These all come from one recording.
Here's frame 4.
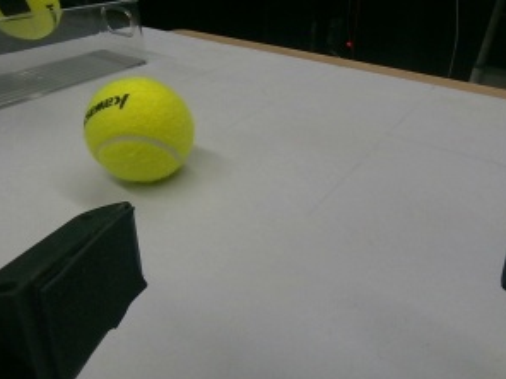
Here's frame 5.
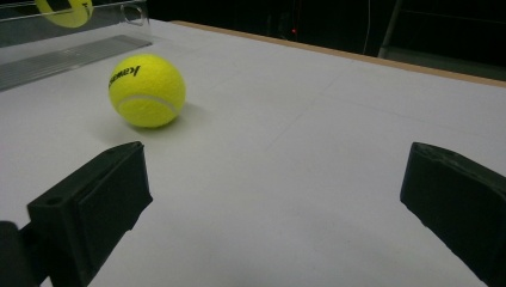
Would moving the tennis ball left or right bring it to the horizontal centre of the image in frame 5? right
